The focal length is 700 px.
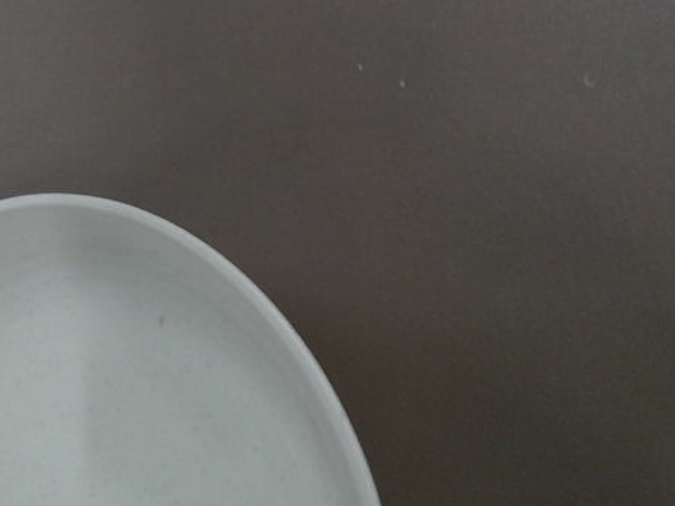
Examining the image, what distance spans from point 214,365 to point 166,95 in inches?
3.48

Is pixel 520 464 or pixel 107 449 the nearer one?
pixel 520 464

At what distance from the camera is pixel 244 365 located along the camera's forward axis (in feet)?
0.616

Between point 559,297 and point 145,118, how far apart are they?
13.7 centimetres

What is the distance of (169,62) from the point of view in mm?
221

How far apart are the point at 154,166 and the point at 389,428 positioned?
10.8cm

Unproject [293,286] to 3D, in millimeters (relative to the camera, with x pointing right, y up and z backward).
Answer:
(-13, -10, -200)

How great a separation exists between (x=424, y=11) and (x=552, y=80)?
4.2 cm

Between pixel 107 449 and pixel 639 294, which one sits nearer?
pixel 639 294

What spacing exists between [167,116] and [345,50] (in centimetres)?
6.0

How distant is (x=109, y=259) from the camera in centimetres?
19.8

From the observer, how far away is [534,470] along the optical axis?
0.588 ft

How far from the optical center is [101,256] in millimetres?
198

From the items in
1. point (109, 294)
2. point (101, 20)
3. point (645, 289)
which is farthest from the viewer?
point (101, 20)

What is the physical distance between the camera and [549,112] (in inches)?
7.34

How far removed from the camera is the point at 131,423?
0.656 ft

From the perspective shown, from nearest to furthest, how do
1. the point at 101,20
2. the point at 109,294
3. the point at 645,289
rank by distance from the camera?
the point at 645,289, the point at 109,294, the point at 101,20

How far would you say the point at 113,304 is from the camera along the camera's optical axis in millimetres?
201

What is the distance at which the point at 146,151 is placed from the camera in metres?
0.220

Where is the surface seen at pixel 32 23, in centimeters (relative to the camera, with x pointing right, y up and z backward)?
(-10.6, 8.0, -23.8)

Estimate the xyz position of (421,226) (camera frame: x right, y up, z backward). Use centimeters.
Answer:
(2.3, 0.7, -19.2)

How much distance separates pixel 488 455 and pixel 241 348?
0.231 feet

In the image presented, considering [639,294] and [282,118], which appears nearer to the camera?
[639,294]
